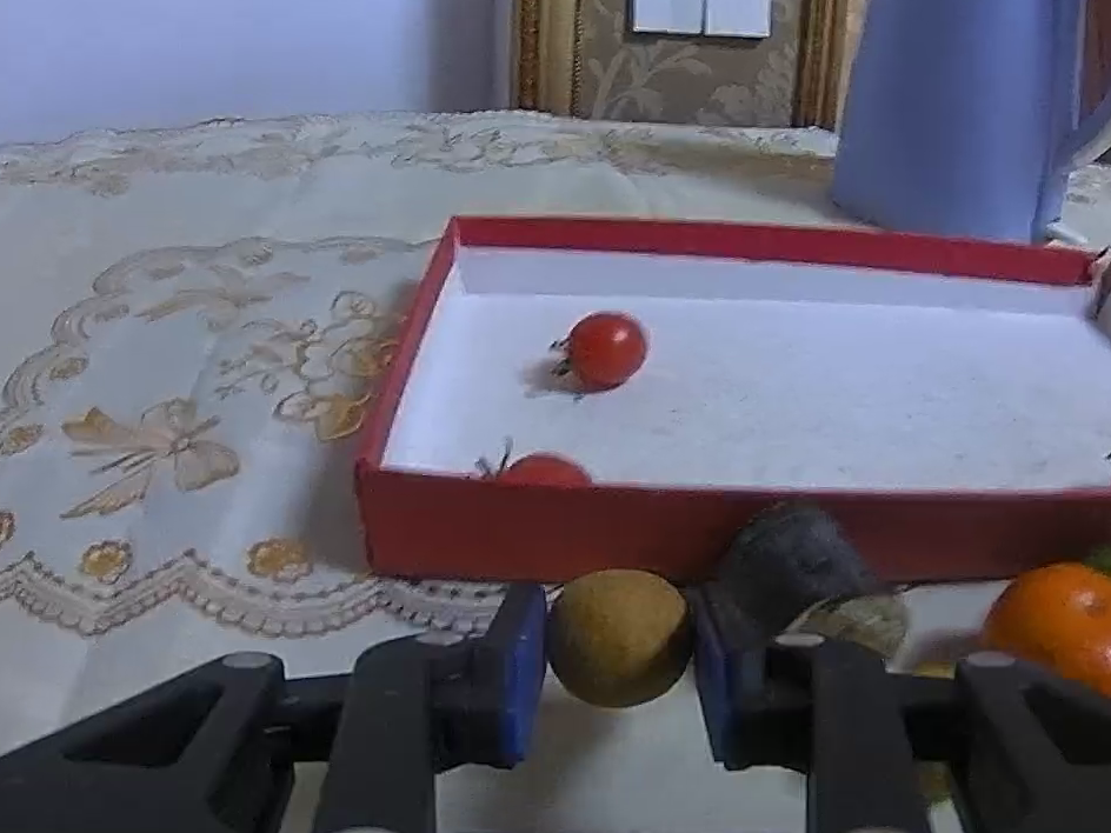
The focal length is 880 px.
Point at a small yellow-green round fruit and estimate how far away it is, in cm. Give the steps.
Pixel: (619, 638)
Edges: (618, 570), (618, 707)
Size in pixels = 707 - 570 = 137 px
Real size ≈ 2.3 cm
Distance = focal length × real size / size in pixels = 880 × 2.3 / 137 = 14.8 cm
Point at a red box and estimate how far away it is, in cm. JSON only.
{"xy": [840, 357], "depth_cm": 33.4}
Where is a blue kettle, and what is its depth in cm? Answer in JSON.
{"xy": [965, 133], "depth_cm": 45.0}
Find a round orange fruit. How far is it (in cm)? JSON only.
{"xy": [1063, 617], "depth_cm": 16.3}
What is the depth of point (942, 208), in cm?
47.2
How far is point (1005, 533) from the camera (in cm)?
21.0
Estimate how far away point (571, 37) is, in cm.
87.8
